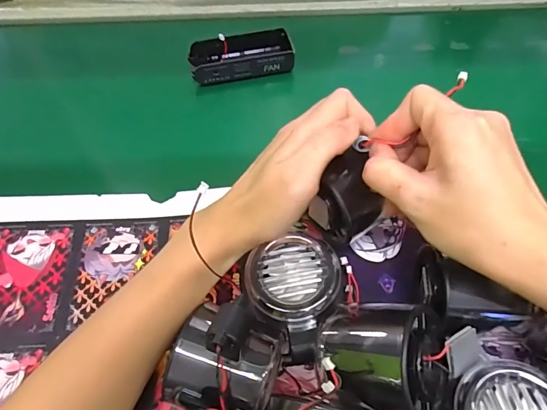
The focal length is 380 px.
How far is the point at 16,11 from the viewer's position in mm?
476

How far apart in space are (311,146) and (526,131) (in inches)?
10.75

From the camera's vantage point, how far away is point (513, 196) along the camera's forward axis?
169 mm

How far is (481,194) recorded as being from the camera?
0.172 m

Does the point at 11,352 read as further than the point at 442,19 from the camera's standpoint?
No

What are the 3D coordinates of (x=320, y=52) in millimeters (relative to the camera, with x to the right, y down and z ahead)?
(54, -173, 433)

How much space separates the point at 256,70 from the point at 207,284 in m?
0.257

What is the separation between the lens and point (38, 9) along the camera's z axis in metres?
0.476

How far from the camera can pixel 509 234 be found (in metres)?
0.168

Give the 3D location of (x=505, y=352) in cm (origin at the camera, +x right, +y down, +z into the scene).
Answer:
(15.0, 9.6, 24.8)

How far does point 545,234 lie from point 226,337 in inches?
5.95

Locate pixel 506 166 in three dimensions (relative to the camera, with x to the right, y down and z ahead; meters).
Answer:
(0.105, -0.017, 0.173)

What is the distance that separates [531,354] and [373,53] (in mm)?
328

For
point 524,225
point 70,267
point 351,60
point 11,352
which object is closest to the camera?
point 524,225

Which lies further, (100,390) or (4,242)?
(4,242)

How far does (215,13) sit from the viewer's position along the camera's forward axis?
1.488ft

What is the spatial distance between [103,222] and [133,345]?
0.457 feet

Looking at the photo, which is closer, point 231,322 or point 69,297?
point 231,322

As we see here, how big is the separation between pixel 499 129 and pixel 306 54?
29.5cm

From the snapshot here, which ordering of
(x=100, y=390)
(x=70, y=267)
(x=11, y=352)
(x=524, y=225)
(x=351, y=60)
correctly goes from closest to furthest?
(x=524, y=225)
(x=100, y=390)
(x=11, y=352)
(x=70, y=267)
(x=351, y=60)

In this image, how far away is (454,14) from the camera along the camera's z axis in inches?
17.75

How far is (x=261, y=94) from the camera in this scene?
0.424 metres

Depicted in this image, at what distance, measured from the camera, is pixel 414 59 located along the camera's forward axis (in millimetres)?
423
